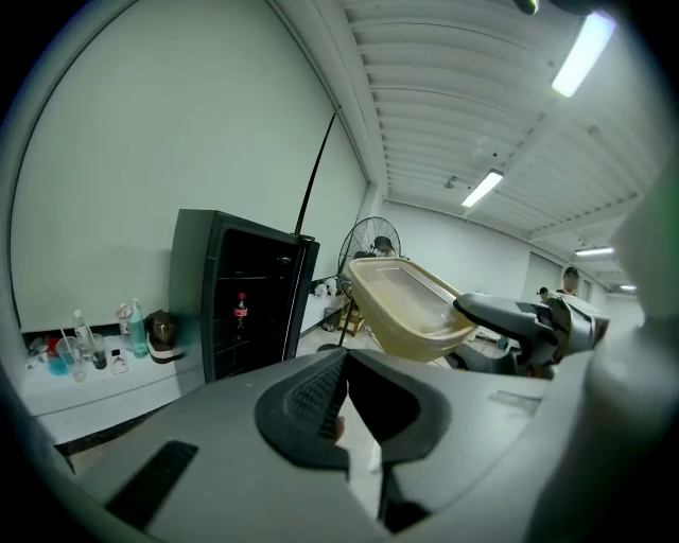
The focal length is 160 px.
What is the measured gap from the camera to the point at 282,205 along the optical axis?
1173 mm

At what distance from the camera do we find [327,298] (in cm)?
224.8

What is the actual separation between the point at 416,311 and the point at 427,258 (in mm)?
4045

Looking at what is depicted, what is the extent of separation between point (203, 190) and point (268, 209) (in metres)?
0.48

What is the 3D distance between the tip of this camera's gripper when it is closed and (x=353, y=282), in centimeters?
8.0

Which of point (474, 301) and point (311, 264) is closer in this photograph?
point (474, 301)

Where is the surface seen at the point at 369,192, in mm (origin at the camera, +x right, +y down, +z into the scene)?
(565, -1621, 3075)

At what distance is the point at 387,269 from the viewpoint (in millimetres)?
203

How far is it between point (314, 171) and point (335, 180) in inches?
20.91

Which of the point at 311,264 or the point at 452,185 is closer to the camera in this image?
the point at 311,264

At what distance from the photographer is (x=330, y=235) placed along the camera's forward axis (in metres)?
2.12

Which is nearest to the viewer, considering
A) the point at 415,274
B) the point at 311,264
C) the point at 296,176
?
the point at 415,274

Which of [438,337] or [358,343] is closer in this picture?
[438,337]

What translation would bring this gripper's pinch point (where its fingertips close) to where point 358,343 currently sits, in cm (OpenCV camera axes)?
(20.3, 90.6, 191.1)

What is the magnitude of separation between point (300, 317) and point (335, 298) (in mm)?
1819

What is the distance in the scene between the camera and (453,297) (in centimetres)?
15.3

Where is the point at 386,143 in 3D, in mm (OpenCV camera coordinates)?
(723, -2078, 2155)

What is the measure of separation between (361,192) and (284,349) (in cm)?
293.0

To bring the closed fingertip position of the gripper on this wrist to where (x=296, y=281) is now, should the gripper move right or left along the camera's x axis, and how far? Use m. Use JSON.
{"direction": "left", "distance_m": 0.194}

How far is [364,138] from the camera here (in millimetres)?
1805

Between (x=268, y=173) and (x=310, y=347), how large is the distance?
1.69 metres

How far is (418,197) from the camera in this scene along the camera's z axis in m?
3.65

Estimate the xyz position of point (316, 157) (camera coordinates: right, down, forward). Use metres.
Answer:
(-0.247, -1.102, 1.352)

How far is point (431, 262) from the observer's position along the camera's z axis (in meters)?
3.60

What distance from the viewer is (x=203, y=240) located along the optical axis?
0.31m

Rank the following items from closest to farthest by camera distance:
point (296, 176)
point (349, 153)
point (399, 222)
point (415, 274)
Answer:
point (415, 274) → point (296, 176) → point (349, 153) → point (399, 222)

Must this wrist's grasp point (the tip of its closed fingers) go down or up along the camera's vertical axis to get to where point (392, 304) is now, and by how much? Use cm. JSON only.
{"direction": "up", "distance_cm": 2.1}
